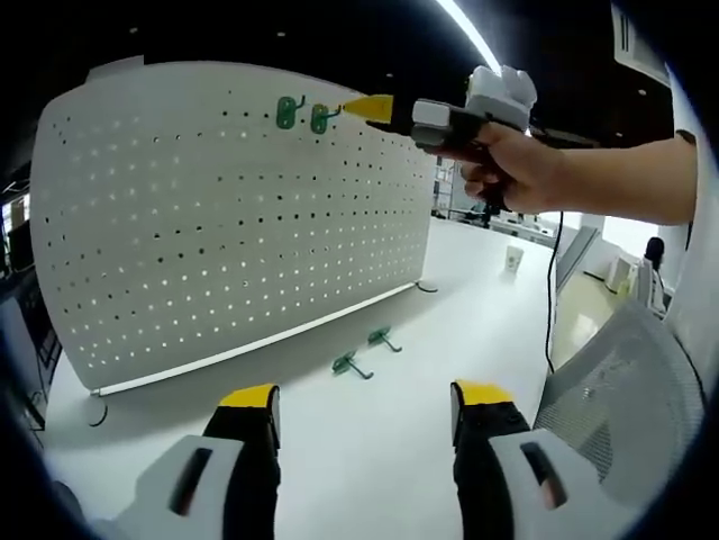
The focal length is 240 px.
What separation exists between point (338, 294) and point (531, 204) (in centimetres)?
31.8

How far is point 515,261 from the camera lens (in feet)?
2.45

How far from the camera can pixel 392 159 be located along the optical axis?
0.39m

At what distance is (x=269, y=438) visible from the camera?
6.5 centimetres

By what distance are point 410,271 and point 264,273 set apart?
13.88 inches

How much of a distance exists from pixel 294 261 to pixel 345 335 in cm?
14.0

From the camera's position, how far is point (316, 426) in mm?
207

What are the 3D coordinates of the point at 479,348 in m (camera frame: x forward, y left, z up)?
(0.347, -0.191, -0.120)

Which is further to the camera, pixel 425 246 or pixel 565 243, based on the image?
pixel 565 243

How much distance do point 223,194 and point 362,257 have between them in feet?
0.83

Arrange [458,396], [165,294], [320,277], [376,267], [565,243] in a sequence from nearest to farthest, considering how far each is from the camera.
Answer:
[458,396] < [165,294] < [320,277] < [376,267] < [565,243]

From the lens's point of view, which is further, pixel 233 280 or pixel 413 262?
pixel 413 262

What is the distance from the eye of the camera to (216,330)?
259mm

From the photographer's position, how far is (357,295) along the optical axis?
43.9 centimetres

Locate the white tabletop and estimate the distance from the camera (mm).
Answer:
(371, 473), 161 mm

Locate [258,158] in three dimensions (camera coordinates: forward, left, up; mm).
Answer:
(233, 121, 136)

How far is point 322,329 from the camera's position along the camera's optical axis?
376mm

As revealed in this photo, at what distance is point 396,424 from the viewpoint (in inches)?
8.53

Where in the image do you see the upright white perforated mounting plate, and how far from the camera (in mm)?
[225,225], 234 mm
